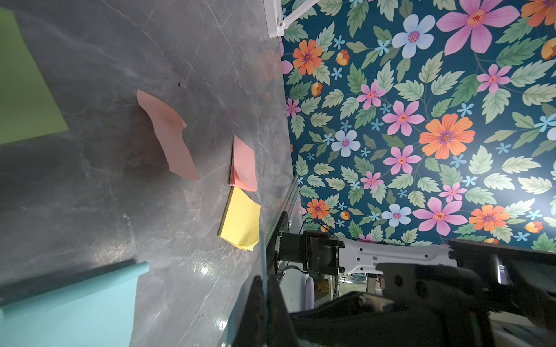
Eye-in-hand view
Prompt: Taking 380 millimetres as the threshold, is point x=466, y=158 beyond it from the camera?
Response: yes

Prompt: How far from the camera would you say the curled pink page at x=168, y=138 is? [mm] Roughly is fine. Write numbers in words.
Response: one hundred ninety millimetres

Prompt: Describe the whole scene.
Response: A grey, marble-look surface fills the left side, with green, pink, yellow and light blue pieces scattered on it. On the right is a dark blue backdrop covered in pink, orange and pale blue flowers with green leaves. Black mechanical parts reach in from the bottom of the view.

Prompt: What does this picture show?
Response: Several coloured pieces of paper or similar thin sheets lie on a grey marbled surface beside a wall with a bright floral pattern, with dark gripper parts at the bottom edge.

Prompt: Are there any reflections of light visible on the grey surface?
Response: Yes, small bright glints show on the grey surface near the bottom.

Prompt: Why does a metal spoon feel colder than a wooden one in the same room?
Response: Metal conducts heat away from your hand faster than wood does.

